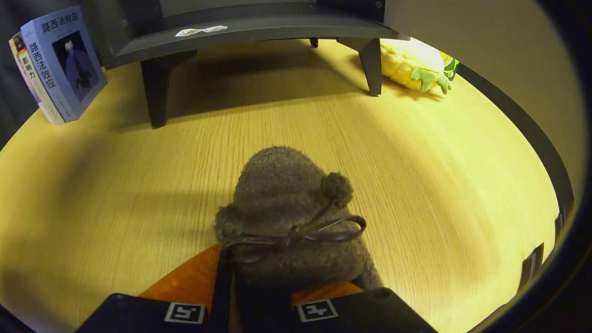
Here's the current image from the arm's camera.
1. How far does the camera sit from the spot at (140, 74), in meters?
Close to 0.364m.
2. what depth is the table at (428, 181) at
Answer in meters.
The camera is 0.225m from the table at (428, 181).
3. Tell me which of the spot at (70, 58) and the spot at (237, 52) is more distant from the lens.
The spot at (237, 52) is the farther one.
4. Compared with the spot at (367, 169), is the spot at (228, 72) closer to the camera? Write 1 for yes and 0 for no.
0
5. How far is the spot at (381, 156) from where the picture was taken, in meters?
It's roughly 0.244m from the lens.
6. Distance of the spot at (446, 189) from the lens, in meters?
It's 0.219m away.
